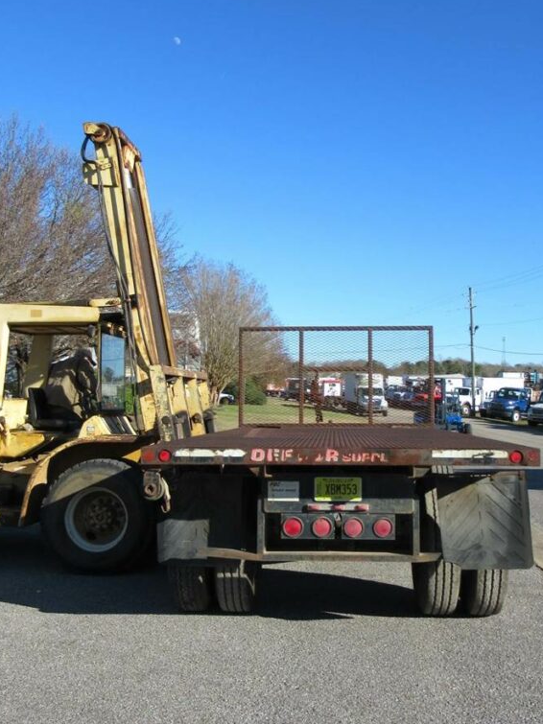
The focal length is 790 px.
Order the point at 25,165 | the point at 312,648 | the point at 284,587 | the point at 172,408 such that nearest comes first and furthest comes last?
the point at 312,648, the point at 284,587, the point at 172,408, the point at 25,165

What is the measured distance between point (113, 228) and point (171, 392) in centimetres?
185

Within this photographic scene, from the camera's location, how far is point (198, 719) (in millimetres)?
4201

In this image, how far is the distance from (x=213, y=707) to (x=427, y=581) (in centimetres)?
215

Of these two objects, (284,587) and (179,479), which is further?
(284,587)

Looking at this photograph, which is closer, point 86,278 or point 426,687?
point 426,687

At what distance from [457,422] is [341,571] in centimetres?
2120

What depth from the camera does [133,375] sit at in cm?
826

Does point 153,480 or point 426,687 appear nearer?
point 426,687

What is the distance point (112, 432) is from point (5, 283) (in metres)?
11.2

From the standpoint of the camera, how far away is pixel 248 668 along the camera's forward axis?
4.99 m

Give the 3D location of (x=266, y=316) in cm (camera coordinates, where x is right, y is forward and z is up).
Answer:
(-28, 4390, 251)

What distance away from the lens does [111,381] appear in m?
8.40

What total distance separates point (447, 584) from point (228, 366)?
3209 centimetres

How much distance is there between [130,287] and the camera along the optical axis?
8251 millimetres

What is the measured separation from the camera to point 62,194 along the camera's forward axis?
2091 centimetres

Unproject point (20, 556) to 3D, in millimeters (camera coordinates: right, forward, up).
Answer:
(-2698, 8618, -2097)

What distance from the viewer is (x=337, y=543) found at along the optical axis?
224 inches

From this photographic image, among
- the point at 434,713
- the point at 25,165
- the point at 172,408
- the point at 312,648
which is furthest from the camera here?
the point at 25,165

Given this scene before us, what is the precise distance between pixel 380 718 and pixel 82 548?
4.04m

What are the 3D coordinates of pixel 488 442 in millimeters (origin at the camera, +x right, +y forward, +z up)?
(1644, 5912, -610)

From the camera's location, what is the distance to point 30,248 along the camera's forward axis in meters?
19.0

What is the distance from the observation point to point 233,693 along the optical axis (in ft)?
15.0
